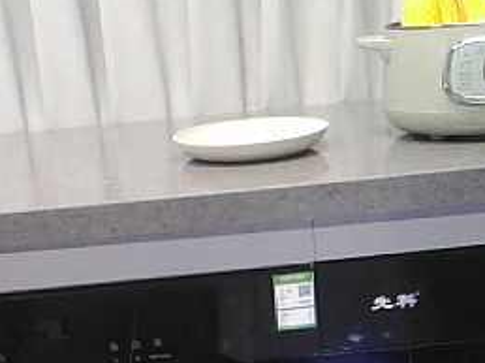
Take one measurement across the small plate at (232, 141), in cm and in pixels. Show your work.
True size: about 18.2 cm
Endpoints: (181, 146), (324, 132)
Size in the image = sqrt((324 - 181)^2 + (146 - 132)^2) = 144 px
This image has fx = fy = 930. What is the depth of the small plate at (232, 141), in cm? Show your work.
Distance from the camera = focal length * true size / size in the image = 930 * 18.2 / 144 = 117.5 cm
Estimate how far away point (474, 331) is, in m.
1.046
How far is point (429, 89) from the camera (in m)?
1.139
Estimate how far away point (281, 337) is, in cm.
104.0
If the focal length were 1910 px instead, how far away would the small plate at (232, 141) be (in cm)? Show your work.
Distance from the camera = focal length * true size / size in the image = 1910 * 18.2 / 144 = 241.4 cm
